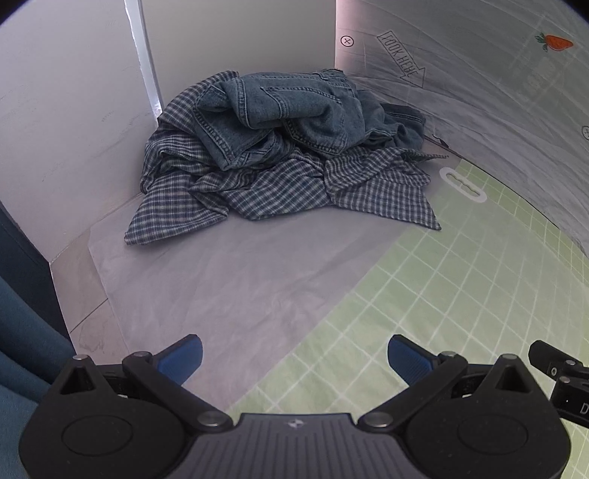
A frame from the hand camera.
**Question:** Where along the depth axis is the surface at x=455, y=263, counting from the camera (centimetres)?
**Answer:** 31.3

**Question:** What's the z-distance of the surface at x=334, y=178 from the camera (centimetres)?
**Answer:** 37.4

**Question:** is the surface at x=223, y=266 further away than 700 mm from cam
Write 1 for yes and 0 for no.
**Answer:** 0

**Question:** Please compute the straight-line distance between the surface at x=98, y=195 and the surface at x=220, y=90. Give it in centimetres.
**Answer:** 23.9

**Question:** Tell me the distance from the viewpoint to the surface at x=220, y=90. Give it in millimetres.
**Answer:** 289

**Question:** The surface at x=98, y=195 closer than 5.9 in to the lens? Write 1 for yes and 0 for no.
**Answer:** 0

